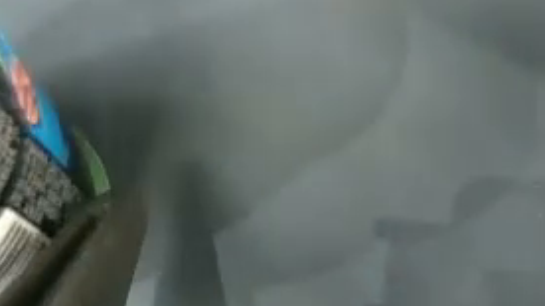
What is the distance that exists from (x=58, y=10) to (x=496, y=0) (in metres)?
0.118

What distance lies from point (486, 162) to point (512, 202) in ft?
0.039

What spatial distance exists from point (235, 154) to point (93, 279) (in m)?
0.063

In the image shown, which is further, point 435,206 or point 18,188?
point 435,206

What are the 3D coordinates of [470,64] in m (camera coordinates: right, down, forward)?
(0.053, -0.024, 0.173)

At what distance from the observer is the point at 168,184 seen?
15.8cm

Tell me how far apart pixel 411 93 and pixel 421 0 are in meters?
0.030

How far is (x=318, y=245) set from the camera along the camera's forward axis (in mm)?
151

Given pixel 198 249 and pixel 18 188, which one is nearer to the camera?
pixel 18 188

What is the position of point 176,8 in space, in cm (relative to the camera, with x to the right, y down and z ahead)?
(-2.4, -3.7, 18.2)

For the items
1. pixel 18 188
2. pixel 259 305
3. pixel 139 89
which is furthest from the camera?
pixel 139 89

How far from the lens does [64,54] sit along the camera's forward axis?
176 mm

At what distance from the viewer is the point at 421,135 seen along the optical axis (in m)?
0.164

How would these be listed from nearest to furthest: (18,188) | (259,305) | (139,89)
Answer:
(18,188), (259,305), (139,89)

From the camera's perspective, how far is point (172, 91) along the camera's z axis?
17.0 cm

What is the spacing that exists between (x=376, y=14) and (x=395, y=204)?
0.056 m

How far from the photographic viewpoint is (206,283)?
147mm

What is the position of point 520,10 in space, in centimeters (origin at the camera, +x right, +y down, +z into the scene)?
(7.0, -4.0, 18.1)

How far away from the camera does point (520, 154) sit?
16.1cm

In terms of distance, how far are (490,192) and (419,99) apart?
0.031m

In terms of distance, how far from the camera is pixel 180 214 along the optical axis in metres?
0.155

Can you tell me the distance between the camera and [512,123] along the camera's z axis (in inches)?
6.50

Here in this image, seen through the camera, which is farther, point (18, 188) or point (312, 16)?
point (312, 16)
